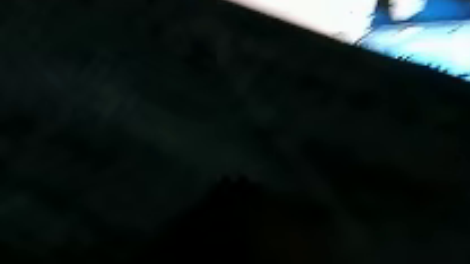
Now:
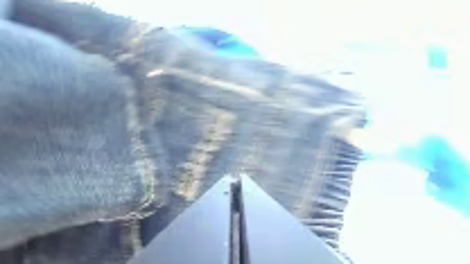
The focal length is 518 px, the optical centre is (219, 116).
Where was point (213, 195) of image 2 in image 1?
on the gripper
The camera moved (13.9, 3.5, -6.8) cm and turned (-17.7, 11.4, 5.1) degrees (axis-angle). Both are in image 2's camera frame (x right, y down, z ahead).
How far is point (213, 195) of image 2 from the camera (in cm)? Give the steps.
Match in image 1: it moves with the camera, so can't triangulate
Depth ≈ 14.4 cm
